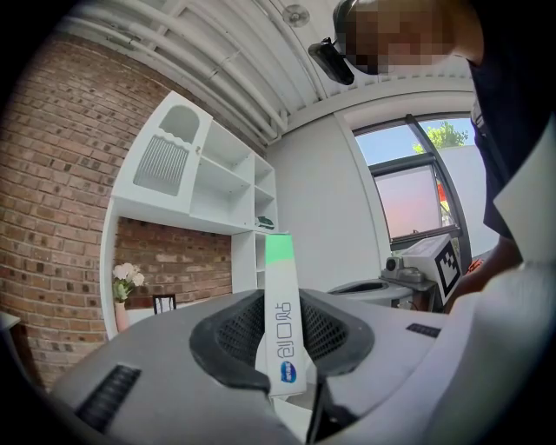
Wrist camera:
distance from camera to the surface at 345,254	103.3 cm
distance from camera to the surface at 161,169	40.8 cm
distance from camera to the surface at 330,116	141.3 cm
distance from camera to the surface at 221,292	86.4 cm
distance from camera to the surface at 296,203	138.2 cm
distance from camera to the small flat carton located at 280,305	8.5 cm
